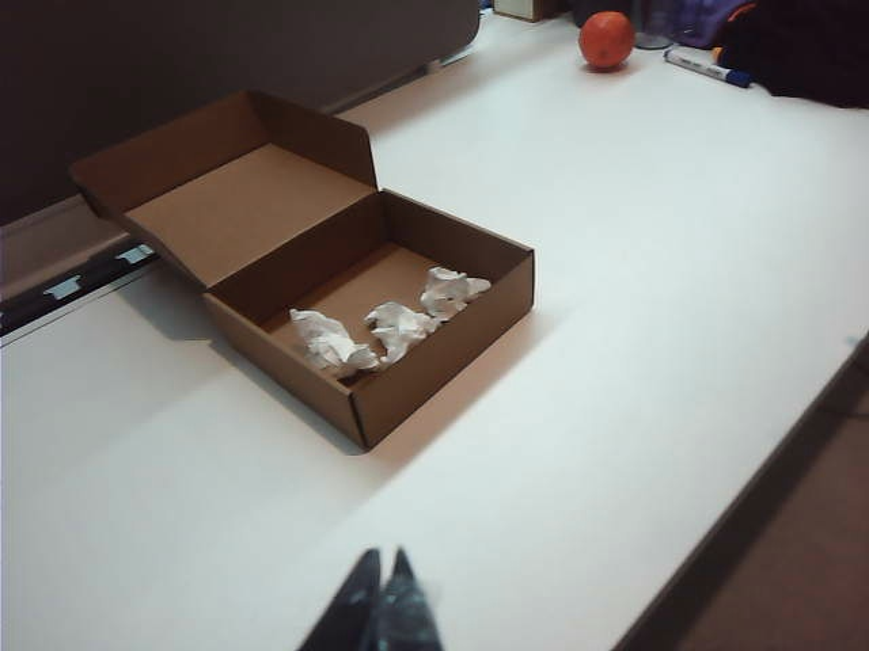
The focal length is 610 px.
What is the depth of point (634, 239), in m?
0.606
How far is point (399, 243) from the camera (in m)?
0.631
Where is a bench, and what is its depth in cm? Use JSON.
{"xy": [651, 312], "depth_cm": 52.8}
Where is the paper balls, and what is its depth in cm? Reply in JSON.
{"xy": [386, 330], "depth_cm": 51.2}
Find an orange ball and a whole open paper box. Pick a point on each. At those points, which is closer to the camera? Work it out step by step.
Orange ball: at (608, 37), depth ≈ 86.7 cm
Whole open paper box: at (448, 341), depth ≈ 46.4 cm
Compare the depths: 46.4 < 86.7
Answer: whole open paper box
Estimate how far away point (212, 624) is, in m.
0.367
